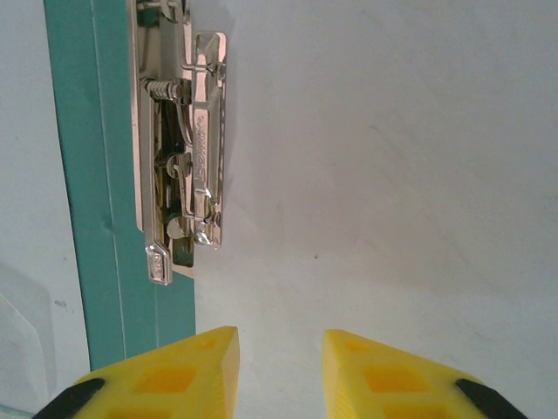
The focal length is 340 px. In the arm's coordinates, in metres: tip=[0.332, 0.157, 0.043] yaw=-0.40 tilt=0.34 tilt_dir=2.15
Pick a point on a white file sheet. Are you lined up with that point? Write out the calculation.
White file sheet: at (375, 175)
Spot straight below the gripper: (306, 293)
Offset right in the image ≈ 0.022 m
Offset up in the image ≈ 0.044 m
Image right, in the arm's axes = (cos(yaw), sin(yaw)) = (cos(-0.40), sin(-0.40)) = (0.921, -0.389)
Image up, in the arm's axes = (-sin(yaw), cos(yaw)) = (0.389, 0.921)
Move = offset right × image right + offset up × image up = 0.022 × (0.921, -0.389) + 0.044 × (0.389, 0.921) = (0.037, 0.032) m
Goal = tip + move = (0.332, 0.157) + (0.037, 0.032) = (0.369, 0.189) m
Length of the move = √(0.037² + 0.032²) = 0.049 m
Lined up (within 0.02 m)? 0.049 ≥ 0.02, so no
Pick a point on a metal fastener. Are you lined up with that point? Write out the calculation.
Metal fastener: at (185, 148)
Spot straight below the gripper: (306, 293)
Offset right in the image ≈ -0.043 m
Offset up in the image ≈ 0.051 m
Image right, in the arm's axes = (cos(yaw), sin(yaw)) = (cos(-0.40), sin(-0.40)) = (0.921, -0.389)
Image up, in the arm's axes = (-sin(yaw), cos(yaw)) = (0.389, 0.921)
Move = offset right × image right + offset up × image up = -0.043 × (0.921, -0.389) + 0.051 × (0.389, 0.921) = (-0.020, 0.064) m
Goal = tip + move = (0.332, 0.157) + (-0.020, 0.064) = (0.312, 0.221) m
Length of the move = √((-0.020)² + 0.064²) = 0.067 m
Lined up (within 0.02 m)? 0.067 ≥ 0.02, so no
